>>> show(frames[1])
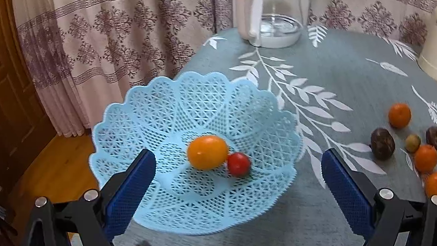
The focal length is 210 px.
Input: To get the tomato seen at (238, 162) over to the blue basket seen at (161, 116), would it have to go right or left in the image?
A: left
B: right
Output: A
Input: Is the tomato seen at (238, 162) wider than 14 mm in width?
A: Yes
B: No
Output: A
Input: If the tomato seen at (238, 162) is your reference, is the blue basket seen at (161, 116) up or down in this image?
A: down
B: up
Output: B
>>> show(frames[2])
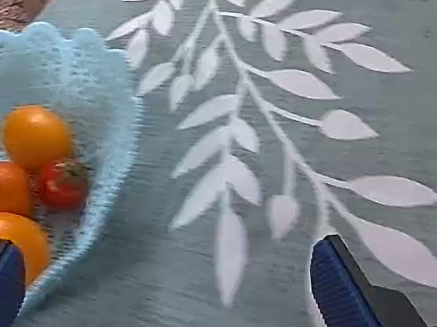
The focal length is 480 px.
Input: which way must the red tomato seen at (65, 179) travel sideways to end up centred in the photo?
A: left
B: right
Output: B
